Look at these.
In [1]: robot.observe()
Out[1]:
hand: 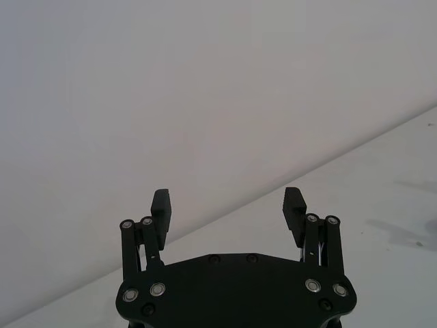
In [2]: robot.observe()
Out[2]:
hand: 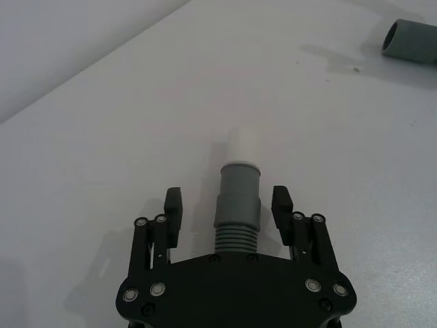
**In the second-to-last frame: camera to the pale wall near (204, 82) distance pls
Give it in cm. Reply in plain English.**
The range from the camera to the pale wall near (204, 82) is 38.0cm.

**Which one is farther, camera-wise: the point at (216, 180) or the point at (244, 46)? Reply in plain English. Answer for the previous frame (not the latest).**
Ranking the point at (216, 180) and the point at (244, 46) by depth, the farther comes out as the point at (216, 180).

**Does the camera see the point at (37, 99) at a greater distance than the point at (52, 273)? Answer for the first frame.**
no

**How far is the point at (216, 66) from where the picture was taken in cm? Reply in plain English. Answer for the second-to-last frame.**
The point at (216, 66) sits 37.9cm from the camera.

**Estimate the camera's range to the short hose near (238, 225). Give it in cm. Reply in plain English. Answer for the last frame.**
The image puts the short hose near (238, 225) at a depth of 15.3cm.

